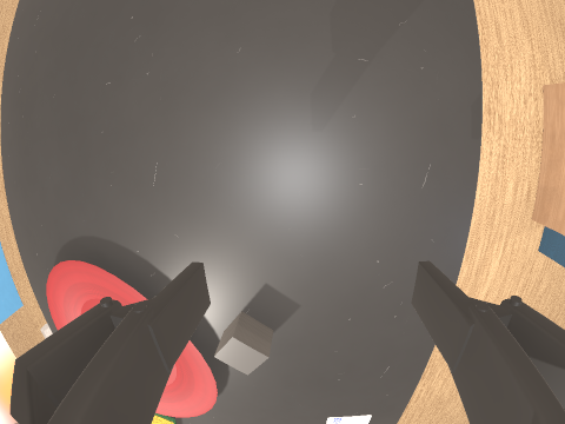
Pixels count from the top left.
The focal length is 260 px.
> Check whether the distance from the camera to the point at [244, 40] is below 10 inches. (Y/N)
Y
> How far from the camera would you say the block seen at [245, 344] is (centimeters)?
The range from the camera to the block seen at [245, 344] is 16.6 centimeters.
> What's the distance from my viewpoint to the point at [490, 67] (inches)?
The depth of the point at [490, 67] is 29.5 inches.
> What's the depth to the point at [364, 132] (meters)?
From the viewpoint of this photo, the point at [364, 132] is 0.150 meters away.
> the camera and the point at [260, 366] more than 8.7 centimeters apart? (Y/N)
Y
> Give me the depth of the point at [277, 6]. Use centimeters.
From where the picture was taken, the point at [277, 6] is about 13.2 centimeters away.
